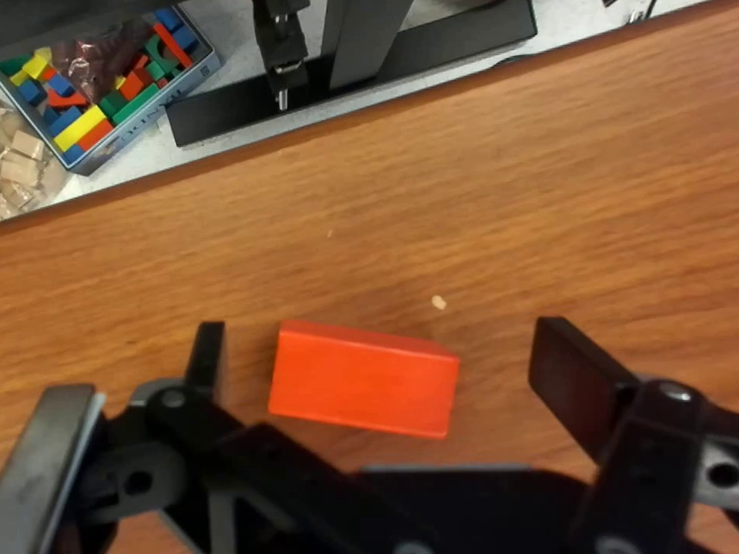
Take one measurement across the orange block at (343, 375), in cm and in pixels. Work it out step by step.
True span ~ 6.1 cm
Edge pixels: (274, 365), (454, 393)
Span in the image = sqrt((454 - 274)**2 + (393 - 365)**2) = 182 px
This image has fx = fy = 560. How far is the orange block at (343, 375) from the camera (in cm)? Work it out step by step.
Depth = focal length * true span / span in the image = 560 * 6.1 / 182 = 18.8 cm
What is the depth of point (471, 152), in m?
0.216
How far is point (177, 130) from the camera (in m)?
0.939
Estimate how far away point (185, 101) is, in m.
0.933
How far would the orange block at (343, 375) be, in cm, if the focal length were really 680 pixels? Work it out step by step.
Depth = focal length * true span / span in the image = 680 * 6.1 / 182 = 22.8 cm
